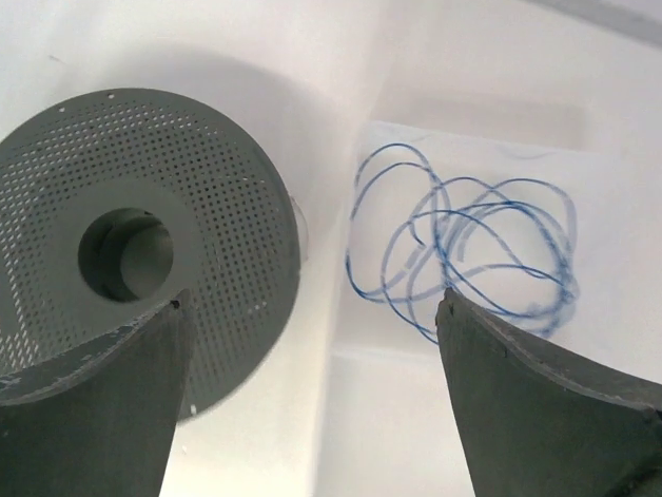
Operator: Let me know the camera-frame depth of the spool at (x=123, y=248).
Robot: 287 mm.
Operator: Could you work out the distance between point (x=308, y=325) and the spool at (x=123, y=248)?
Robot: 133 mm.
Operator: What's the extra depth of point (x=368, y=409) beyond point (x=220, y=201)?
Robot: 56 mm.
